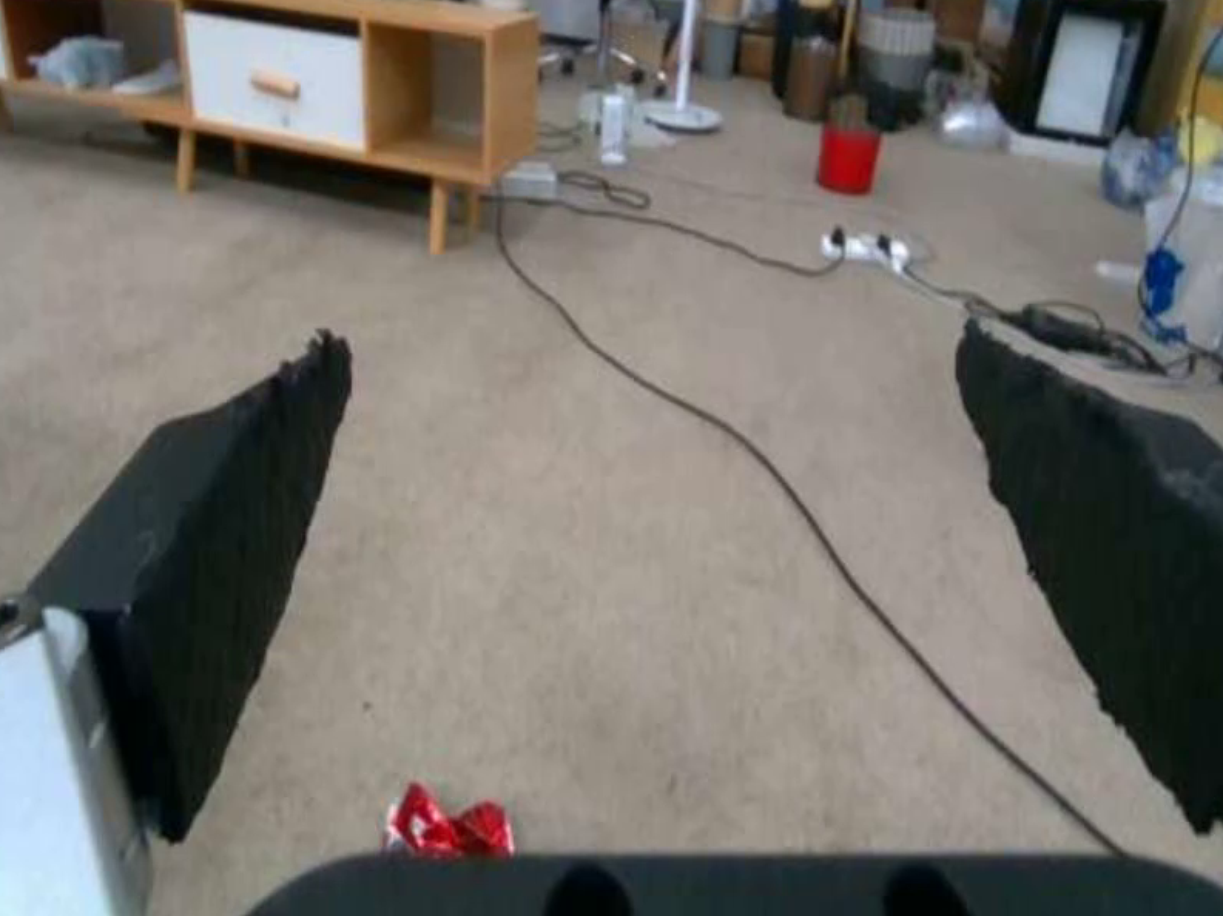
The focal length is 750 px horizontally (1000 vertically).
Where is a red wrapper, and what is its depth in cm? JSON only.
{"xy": [451, 827], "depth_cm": 62.0}
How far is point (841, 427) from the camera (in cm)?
125.7
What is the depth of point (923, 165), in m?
2.79
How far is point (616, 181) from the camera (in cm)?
224.3
